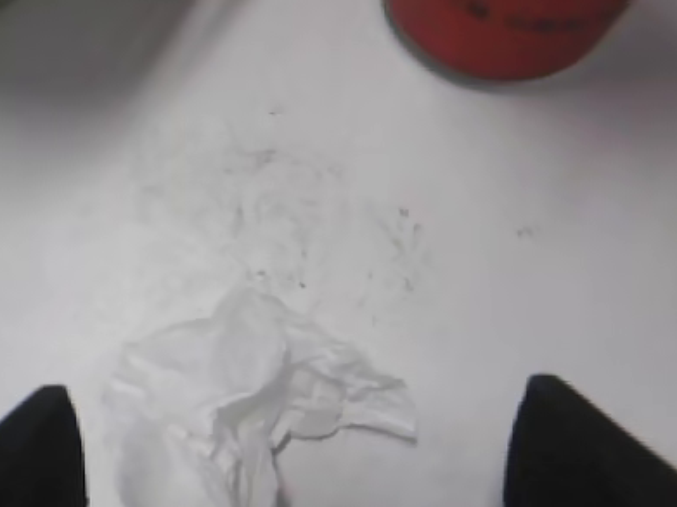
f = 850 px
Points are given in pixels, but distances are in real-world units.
<question>Can you estimate how far pixel (601, 340) is from pixel (501, 166)? Spell it out.</question>
<answer>four centimetres</answer>
<question>how far apart pixel (329, 449) and pixel (125, 139)
Spell it out.</question>
<answer>eight centimetres</answer>
<question>What's the distance from my viewpoint to pixel (364, 106)? Spell it out.</question>
<answer>eighteen centimetres</answer>
<question>Camera-to-pixel (646, 234) range? Spell it out.</question>
<answer>eighteen centimetres</answer>
<question>What is the depth value of pixel (125, 139)? Spell it out.</question>
<answer>seventeen centimetres</answer>
<question>Depth to pixel (501, 166), please. Spell it out.</question>
<answer>eighteen centimetres</answer>
<question>Depth to pixel (601, 340), please. Spell it out.</question>
<answer>seventeen centimetres</answer>
<question>Depth reading at pixel (380, 153)? Spell it out.</question>
<answer>eighteen centimetres</answer>
